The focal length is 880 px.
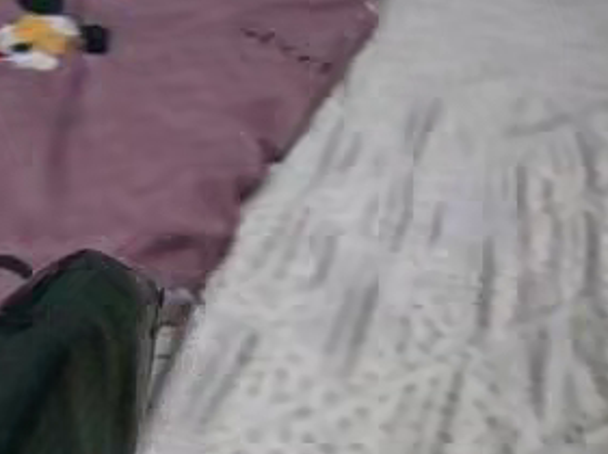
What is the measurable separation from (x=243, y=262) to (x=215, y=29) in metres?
0.300

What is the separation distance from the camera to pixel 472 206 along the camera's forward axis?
69.8 centimetres

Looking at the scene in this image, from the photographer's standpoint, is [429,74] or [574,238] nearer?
[574,238]

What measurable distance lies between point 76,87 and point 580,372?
0.464 metres

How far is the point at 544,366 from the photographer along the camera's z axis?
0.572 m

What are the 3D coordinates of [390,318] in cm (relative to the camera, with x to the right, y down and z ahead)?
(5.9, 6.3, 59.9)

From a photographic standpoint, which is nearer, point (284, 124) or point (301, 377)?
point (301, 377)

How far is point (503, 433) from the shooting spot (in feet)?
1.735

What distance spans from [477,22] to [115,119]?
416mm

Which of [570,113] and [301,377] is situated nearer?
[301,377]

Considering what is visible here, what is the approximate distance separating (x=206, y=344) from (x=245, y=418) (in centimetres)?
6.5

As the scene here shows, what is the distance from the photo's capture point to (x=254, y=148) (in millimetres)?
707

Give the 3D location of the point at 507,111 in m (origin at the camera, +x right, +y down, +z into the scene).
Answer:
(0.188, -0.106, 0.808)

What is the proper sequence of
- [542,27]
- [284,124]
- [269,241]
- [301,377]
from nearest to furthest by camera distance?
[301,377] < [269,241] < [284,124] < [542,27]

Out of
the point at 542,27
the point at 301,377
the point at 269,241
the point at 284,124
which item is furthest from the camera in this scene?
the point at 542,27

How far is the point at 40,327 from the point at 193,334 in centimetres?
50.9

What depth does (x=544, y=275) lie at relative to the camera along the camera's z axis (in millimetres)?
639

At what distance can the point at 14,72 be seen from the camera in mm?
777

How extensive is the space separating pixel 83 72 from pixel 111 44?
0.173ft

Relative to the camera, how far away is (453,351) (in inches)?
22.79

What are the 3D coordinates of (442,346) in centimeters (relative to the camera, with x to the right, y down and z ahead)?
(9.2, 8.0, 58.2)

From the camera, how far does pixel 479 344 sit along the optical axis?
585mm

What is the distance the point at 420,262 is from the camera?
0.643 meters
